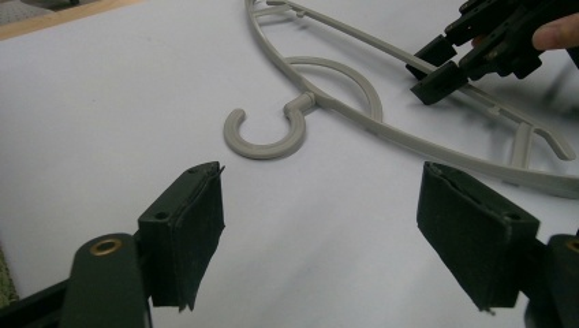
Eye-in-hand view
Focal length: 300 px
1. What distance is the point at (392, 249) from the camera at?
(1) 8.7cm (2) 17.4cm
2
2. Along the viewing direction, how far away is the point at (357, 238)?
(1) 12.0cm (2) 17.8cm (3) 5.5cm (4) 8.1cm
2
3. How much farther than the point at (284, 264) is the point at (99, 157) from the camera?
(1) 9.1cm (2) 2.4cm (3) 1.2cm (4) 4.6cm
4
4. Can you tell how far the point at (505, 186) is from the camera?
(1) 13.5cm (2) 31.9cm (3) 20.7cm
3
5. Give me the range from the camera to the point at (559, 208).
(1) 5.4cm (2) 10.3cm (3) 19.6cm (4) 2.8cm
3
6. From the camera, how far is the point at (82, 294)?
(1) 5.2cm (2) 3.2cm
1
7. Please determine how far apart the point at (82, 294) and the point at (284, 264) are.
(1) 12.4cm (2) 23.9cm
1
